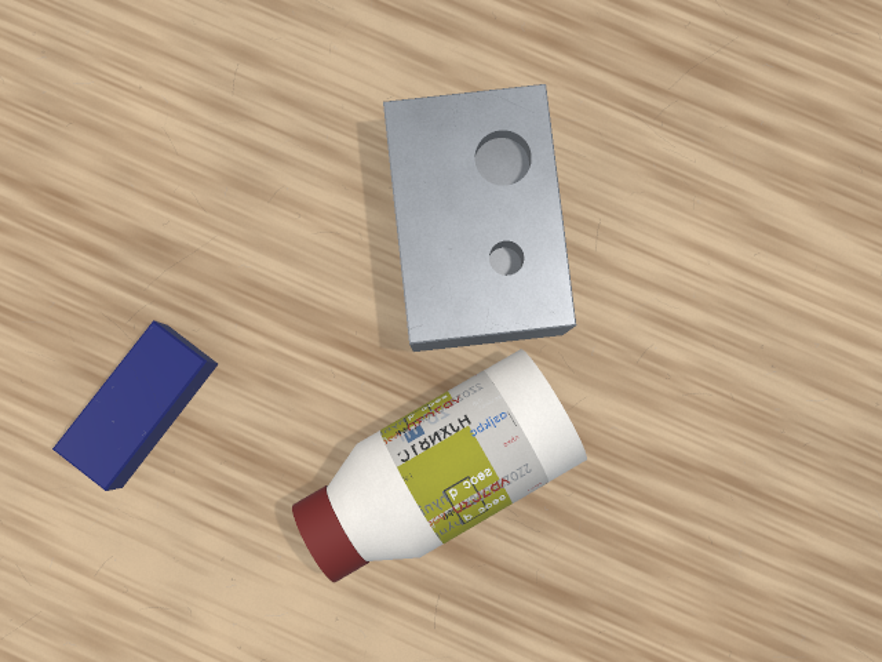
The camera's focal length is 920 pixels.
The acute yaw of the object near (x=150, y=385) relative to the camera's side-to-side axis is 53 degrees.
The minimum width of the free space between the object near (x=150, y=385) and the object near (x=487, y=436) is 0.06 m.
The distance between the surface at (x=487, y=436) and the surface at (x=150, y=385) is 0.12 m.
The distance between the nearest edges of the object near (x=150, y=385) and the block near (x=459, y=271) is 0.07 m.
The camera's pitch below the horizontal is 84 degrees.
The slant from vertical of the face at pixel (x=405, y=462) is 67 degrees.
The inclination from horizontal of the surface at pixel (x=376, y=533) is 33 degrees.
